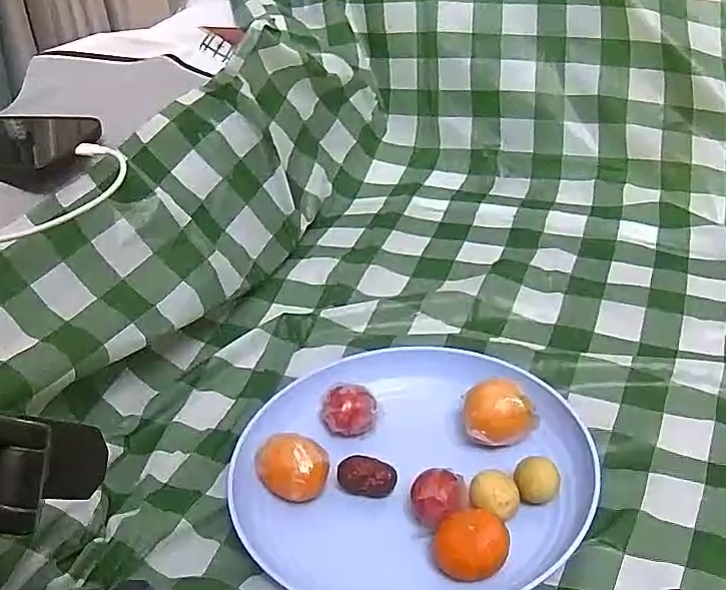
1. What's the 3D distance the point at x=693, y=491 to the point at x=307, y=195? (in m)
0.414 m.
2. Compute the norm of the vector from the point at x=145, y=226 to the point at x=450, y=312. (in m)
0.222 m.
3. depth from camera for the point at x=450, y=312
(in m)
0.535 m.
